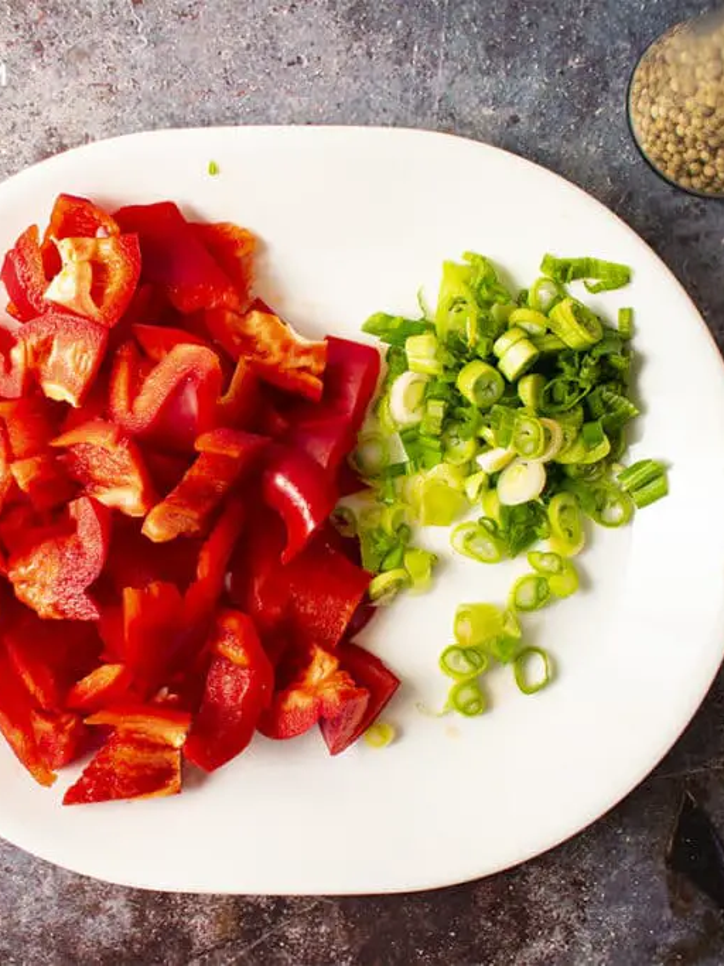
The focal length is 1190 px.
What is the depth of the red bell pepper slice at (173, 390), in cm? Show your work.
Endpoints: (110, 395), (221, 395)
True size ≈ 3.4 cm
Apparent size = 221 − 110 = 111 px
Depth = focal length × true size ÷ apparent size = 1190 × 3.4 ÷ 111 = 36.5 cm
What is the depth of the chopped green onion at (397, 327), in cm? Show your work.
Endpoints: (364, 322), (429, 332)
True size ≈ 2.1 cm
Apparent size = √((429 − 364)² + (332 − 322)²) = 66 px
Depth = focal length × true size ÷ apparent size = 1190 × 2.1 ÷ 66 = 37.9 cm
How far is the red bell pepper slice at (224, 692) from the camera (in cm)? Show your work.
Endpoints: (243, 612), (205, 773)
True size ≈ 5.1 cm
Apparent size = √((243 − 205)² + (773 − 612)²) = 165 px
Depth = focal length × true size ÷ apparent size = 1190 × 5.1 ÷ 165 = 36.8 cm
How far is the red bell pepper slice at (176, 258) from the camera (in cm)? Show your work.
Endpoints: (132, 205), (213, 309)
True size ≈ 4.1 cm
Apparent size = √((213 − 132)² + (309 − 205)²) = 132 px
Depth = focal length × true size ÷ apparent size = 1190 × 4.1 ÷ 132 = 37.0 cm
